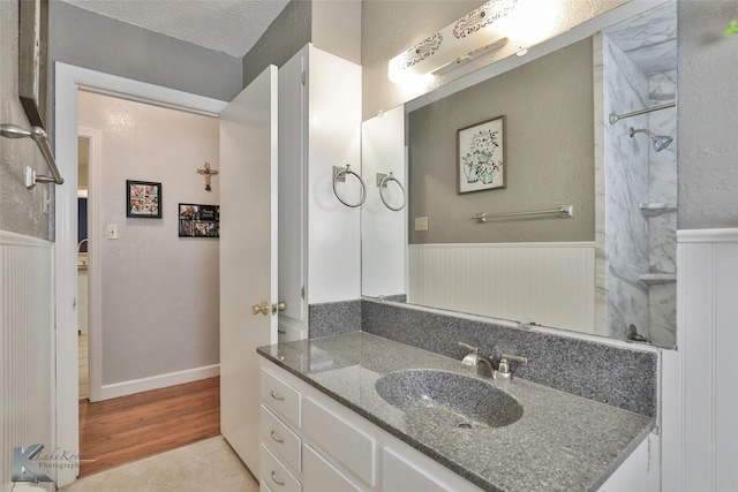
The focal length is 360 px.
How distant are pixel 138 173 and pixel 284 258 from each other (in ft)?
6.29

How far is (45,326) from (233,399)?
37.2 inches

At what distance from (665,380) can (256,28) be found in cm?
242

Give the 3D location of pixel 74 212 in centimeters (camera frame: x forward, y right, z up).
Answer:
(185, -152, 17)

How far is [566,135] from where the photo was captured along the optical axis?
110 cm

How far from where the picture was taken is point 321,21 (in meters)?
1.71

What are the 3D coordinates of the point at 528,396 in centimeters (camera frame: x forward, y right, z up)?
(101, 45, -43)

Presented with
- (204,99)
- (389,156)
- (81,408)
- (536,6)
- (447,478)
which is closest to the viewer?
(447,478)

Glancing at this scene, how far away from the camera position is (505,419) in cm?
102

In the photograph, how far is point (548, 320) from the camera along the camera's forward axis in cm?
112

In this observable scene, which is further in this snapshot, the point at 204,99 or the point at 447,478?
the point at 204,99

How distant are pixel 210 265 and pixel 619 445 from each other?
318 cm

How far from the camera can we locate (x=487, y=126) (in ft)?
4.38

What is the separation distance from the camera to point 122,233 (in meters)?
2.86

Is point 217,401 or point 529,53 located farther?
point 217,401

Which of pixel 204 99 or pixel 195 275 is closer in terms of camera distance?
pixel 204 99

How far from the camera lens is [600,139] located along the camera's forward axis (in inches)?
40.6

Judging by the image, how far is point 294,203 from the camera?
1732 millimetres

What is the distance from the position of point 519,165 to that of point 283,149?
1.15 meters

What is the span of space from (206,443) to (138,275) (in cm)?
150

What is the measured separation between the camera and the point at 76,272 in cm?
191

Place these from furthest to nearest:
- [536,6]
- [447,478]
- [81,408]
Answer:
[81,408] > [536,6] > [447,478]

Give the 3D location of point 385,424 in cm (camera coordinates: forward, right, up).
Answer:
(87, 4, -43)
